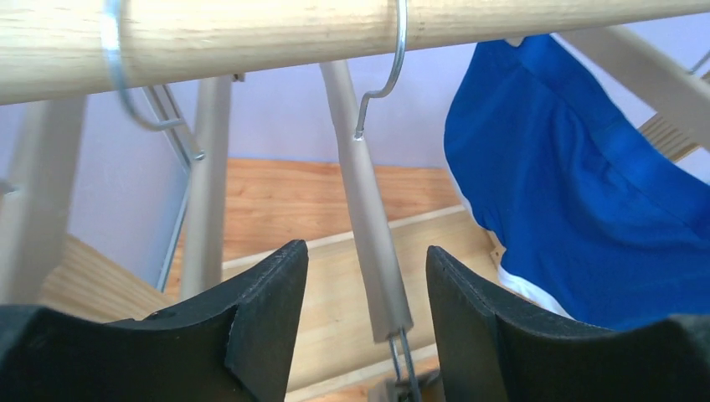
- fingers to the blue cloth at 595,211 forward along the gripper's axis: 11.8cm
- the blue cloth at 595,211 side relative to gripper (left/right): right
